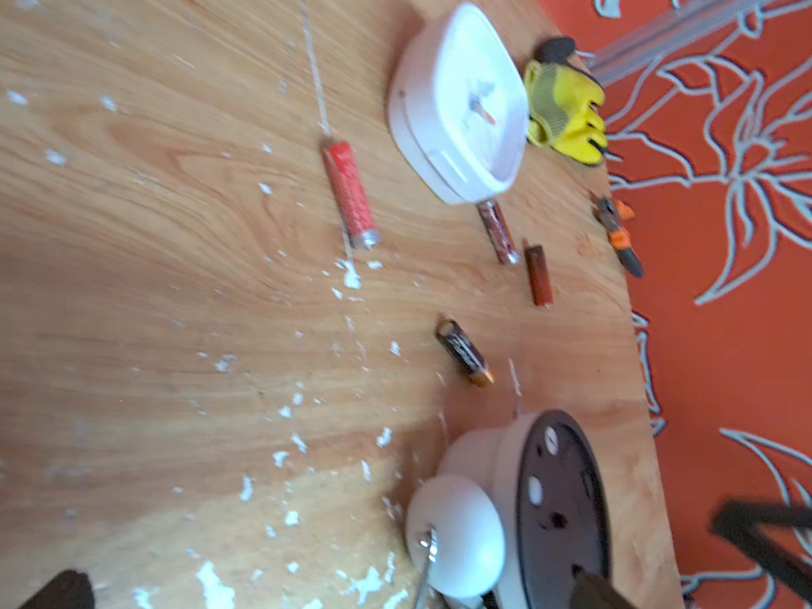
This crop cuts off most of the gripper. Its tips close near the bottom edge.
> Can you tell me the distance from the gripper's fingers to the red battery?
18.0 cm
